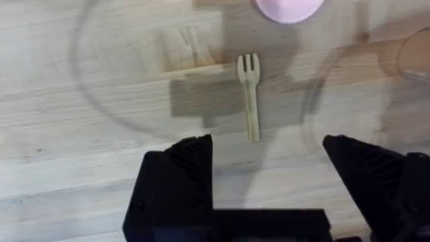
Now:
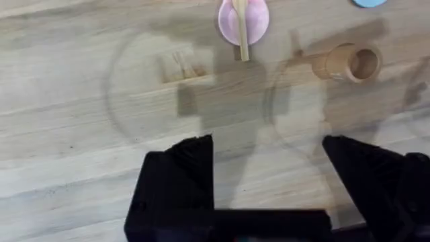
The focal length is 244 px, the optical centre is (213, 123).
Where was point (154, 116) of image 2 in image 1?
[152, 116]
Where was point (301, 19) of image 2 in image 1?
out of view
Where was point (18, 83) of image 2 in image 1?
out of view
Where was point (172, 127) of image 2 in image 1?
[176, 131]
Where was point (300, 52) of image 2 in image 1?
[366, 35]
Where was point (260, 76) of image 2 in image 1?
[303, 68]
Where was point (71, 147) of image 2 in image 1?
[40, 151]
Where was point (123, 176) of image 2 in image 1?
[113, 187]
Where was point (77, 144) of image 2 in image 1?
[48, 147]
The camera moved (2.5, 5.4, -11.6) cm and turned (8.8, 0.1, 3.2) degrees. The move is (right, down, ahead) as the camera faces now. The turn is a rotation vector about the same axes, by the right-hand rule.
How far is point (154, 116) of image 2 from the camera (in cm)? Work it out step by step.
Match in image 1: (152, 116)
Lens distortion: small
Corrected for the turn = (152, 116) rotated by (-8.8, -0.1, -3.2) degrees = (152, 157)
Disparity in y = 157 - 116 = 41 px
Pixels from centre = 157 - 123 = 34 px
Depth = (focal length × move down - pixels from centre × move ahead) / disparity = (244 × 5.4 - 34 × (-11.6)) / 41 = (1317.6 - (-394.4)) / 41 = 1712 / 41 = 41.8 cm
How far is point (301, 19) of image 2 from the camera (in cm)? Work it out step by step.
Match in image 1: out of view, so can't triangulate
Estimated depth ≈ 39.5 cm
